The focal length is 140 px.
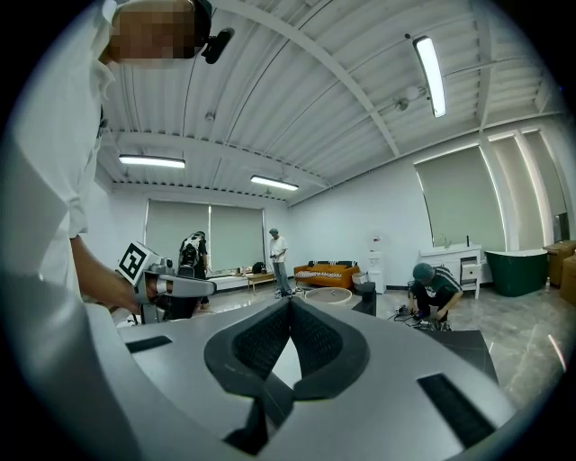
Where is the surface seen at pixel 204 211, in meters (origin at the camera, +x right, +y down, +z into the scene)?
(-2.547, -0.596, 3.580)

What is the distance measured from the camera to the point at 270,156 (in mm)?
2480

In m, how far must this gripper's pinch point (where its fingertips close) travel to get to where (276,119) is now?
2.277

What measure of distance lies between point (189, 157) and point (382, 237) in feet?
14.250

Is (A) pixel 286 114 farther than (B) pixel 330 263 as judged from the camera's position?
No

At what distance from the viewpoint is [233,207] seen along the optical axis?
4.132m

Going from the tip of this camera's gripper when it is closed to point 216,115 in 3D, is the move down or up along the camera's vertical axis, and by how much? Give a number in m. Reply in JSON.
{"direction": "up", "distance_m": 1.641}

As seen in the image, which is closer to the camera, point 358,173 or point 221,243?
point 358,173

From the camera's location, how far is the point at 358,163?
9.267ft

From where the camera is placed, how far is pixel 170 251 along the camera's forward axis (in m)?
2.876

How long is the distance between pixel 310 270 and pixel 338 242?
1150mm

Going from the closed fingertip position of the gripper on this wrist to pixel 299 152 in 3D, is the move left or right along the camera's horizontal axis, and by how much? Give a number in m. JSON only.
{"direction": "right", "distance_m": 0.173}

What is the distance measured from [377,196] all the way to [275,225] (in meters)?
3.368

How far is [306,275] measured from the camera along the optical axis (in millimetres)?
3605

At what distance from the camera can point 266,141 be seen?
208.1 centimetres

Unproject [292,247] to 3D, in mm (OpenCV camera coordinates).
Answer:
(80, 594, 4992)

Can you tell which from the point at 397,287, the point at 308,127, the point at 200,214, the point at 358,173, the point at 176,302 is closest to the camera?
the point at 176,302

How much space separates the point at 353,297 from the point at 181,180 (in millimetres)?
4861

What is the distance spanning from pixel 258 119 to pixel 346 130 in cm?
141.2

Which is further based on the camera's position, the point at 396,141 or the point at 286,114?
the point at 396,141

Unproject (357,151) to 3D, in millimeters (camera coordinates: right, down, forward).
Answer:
(1394, -1660, 2408)

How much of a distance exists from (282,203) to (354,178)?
2794mm

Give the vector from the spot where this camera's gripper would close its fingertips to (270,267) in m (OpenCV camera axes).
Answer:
(-0.674, 1.173, 4.291)

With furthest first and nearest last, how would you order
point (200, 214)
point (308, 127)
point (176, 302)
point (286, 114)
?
point (200, 214) → point (308, 127) → point (286, 114) → point (176, 302)

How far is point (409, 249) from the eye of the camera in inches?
86.24

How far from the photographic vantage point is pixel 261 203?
461.2 cm

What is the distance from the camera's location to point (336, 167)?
9.917 ft
